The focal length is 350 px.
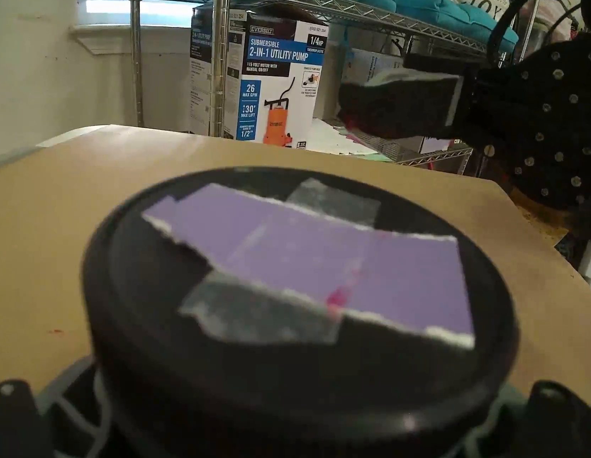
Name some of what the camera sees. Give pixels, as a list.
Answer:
- black screw lid [296,287]

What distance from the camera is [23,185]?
8.93 inches

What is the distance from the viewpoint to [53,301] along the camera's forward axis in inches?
5.51

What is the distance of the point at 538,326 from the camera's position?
0.176m

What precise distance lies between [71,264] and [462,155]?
1.475 metres

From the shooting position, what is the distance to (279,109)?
28.10 inches

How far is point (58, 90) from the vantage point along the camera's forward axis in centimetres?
78.6

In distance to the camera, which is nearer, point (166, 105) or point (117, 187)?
point (117, 187)

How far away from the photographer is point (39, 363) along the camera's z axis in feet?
0.367

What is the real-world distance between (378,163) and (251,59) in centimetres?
36.9

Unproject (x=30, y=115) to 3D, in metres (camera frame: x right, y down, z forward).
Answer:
(-0.659, -0.291, 0.768)

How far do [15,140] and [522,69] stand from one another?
1.032 meters

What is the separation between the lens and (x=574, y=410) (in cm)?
6.1

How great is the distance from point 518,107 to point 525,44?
156.0 centimetres

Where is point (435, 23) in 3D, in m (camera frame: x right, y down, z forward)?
(0.402, -0.587, 0.942)

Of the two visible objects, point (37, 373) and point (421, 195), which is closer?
point (37, 373)

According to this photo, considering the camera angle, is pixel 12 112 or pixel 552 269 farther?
pixel 12 112

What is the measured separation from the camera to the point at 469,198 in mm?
338
